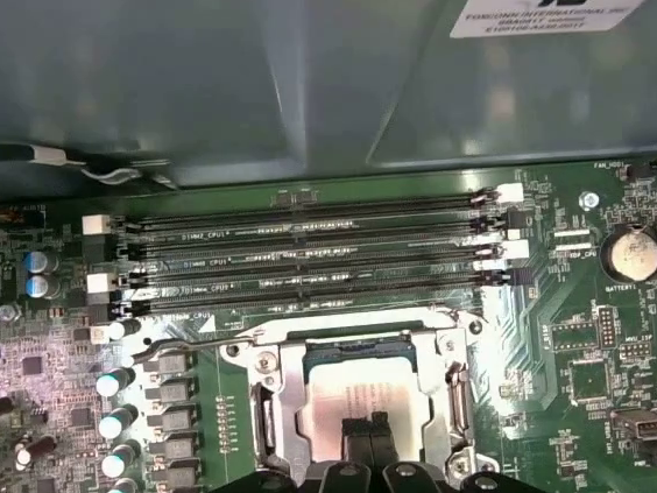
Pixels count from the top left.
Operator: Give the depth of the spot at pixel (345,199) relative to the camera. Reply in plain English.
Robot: Roughly 18.0 centimeters.
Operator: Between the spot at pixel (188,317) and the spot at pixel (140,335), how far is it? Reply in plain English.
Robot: Around 1.9 centimeters, point to point.
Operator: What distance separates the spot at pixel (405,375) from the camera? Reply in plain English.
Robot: Maybe 17.0 centimeters.
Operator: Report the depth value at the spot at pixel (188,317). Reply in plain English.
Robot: Depth: 17.6 centimeters.
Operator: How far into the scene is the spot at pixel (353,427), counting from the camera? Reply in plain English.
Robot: About 16.0 centimeters from the camera.
